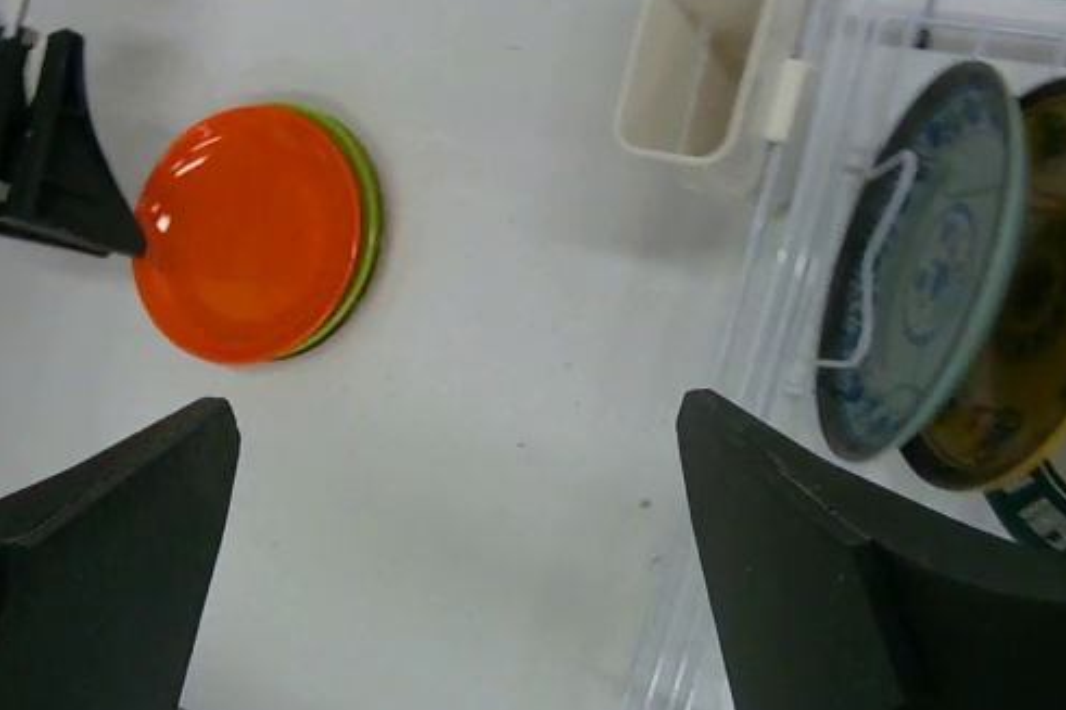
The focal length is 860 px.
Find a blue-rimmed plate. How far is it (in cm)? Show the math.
Pixel: (947, 255)
Edge pixels: (860, 458), (991, 65)
Apparent size = sqrt((991 - 860)^2 + (458 - 65)^2) = 414 px
Physical size: about 13.8 cm
Depth = focal length * physical size / apparent size = 860 * 13.8 / 414 = 28.7 cm
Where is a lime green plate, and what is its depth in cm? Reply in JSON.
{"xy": [374, 205], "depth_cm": 48.2}
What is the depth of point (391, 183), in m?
0.491
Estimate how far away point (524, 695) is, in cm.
43.1
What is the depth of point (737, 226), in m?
0.415
